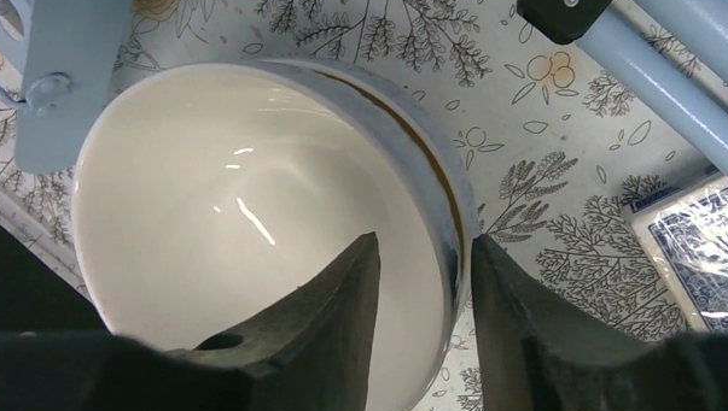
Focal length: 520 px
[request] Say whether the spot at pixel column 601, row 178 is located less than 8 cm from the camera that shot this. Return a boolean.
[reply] false
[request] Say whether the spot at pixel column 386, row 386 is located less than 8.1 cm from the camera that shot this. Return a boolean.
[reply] false
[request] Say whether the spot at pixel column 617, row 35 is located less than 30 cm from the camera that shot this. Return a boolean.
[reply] true
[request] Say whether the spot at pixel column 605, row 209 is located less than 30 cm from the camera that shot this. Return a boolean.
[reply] true
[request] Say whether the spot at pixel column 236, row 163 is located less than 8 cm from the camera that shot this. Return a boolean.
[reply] false
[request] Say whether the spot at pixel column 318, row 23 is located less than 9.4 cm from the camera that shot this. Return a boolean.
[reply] false
